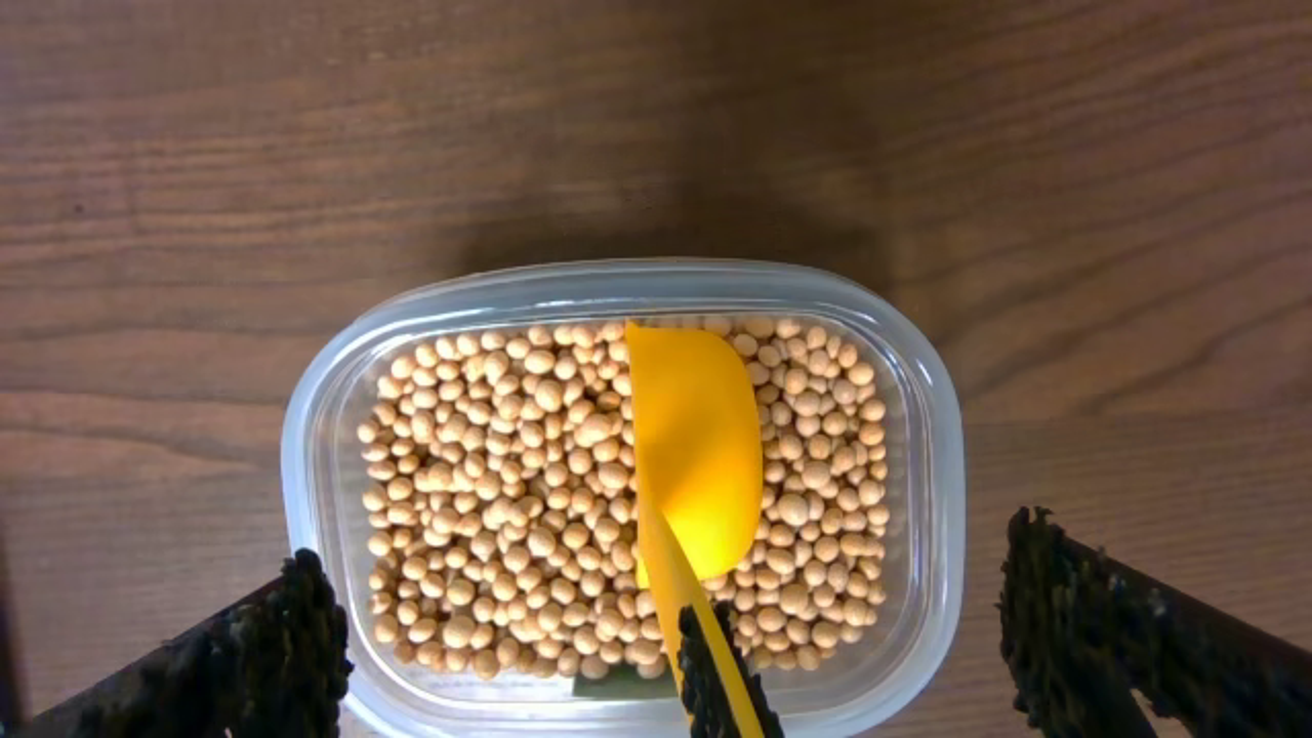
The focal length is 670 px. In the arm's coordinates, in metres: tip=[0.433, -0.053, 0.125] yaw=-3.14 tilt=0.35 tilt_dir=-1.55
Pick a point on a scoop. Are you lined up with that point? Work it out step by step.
Scoop: at (693, 462)
Spot straight below the gripper: (652, 513)
Offset right in the image ≈ 0.009 m
Offset up in the image ≈ 0.010 m
Image right, in the arm's axes = (cos(yaw), sin(yaw)) = (cos(-3.14), sin(-3.14)) = (-1.000, -0.002)
Image up, in the arm's axes = (-sin(yaw), cos(yaw)) = (0.002, -1.000)
Move = offset right · image right + offset up · image up = 0.009 · (-1.000, -0.002) + 0.010 · (0.002, -1.000) = (-0.009, -0.010) m
Goal = tip + move = (0.433, -0.053) + (-0.009, -0.010) = (0.424, -0.063) m
Distance to move = √((-0.009)² + (-0.010)²) = 0.013 m
Lined up (within 0.02 m)? 0.013 < 0.02, so yes
